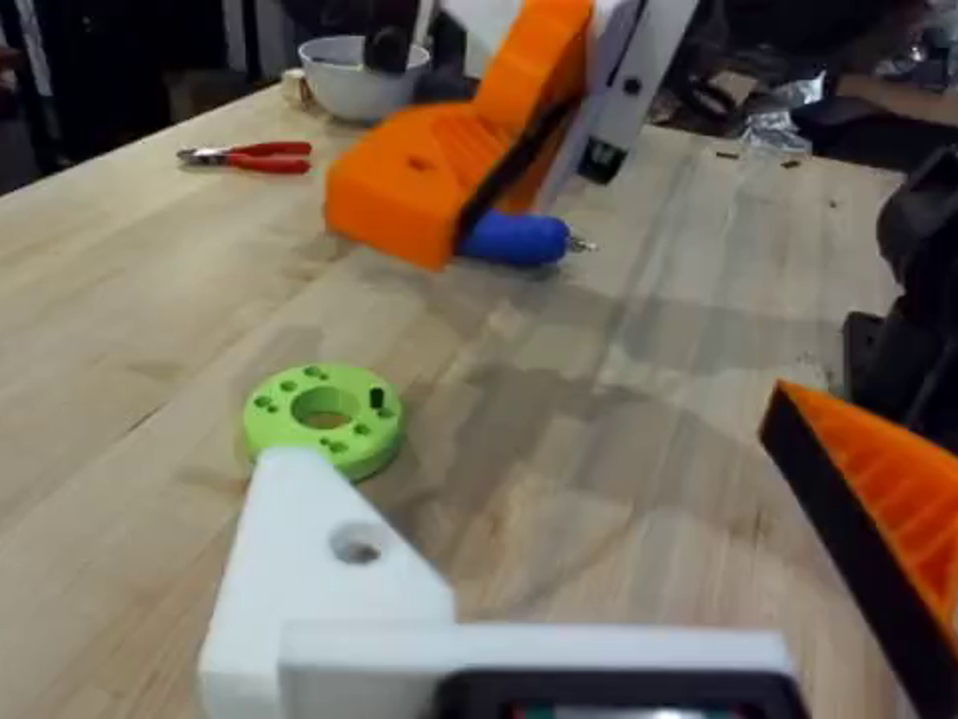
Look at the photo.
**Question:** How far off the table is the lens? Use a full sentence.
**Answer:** The camera is 11.1 inches above the table.

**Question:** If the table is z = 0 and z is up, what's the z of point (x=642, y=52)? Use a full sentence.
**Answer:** Relative to the table, the height of point (x=642, y=52) is 8.5 inches.

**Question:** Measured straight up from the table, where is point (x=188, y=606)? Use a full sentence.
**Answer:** Measured up from the table, point (x=188, y=606) is at 0.0 inches.

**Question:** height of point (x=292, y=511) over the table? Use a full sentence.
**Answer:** Point (x=292, y=511) is 7.7 inches above the table.

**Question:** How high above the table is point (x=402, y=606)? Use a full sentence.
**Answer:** Point (x=402, y=606) is 7.8 inches above the table.

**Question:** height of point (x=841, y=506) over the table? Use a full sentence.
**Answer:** Measured up from the table, point (x=841, y=506) is at 6.9 inches.

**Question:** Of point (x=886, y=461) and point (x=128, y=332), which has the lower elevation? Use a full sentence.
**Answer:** The one that's lower is point (x=128, y=332).

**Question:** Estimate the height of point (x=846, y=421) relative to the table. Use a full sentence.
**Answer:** Measured up from the table, point (x=846, y=421) is at 7.4 inches.

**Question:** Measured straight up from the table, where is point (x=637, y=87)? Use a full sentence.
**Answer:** Measured up from the table, point (x=637, y=87) is at 7.9 inches.

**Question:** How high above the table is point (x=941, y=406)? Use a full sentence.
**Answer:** Measured up from the table, point (x=941, y=406) is at 1.8 inches.

